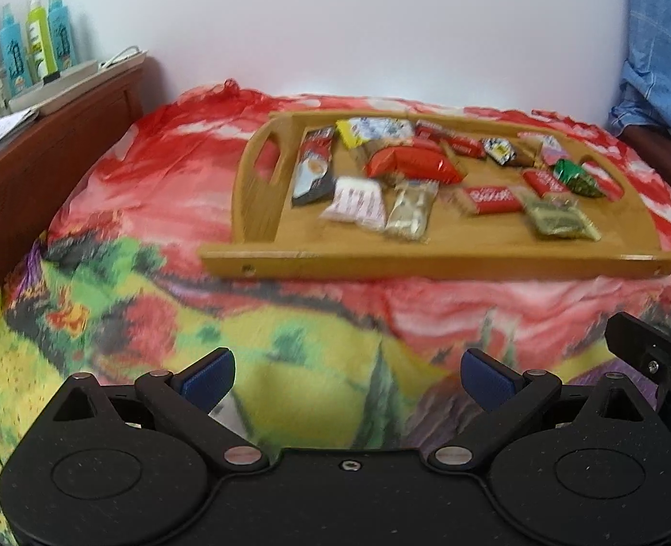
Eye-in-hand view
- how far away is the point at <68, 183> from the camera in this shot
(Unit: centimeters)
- Around 37.6 cm
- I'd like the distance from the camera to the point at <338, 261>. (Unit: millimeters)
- Around 212 mm
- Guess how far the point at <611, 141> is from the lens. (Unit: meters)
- Around 0.492 m
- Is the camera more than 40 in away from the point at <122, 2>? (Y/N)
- N
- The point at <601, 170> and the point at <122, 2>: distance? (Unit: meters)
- Around 0.837 m
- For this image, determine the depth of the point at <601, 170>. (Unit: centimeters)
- Around 30.0 cm
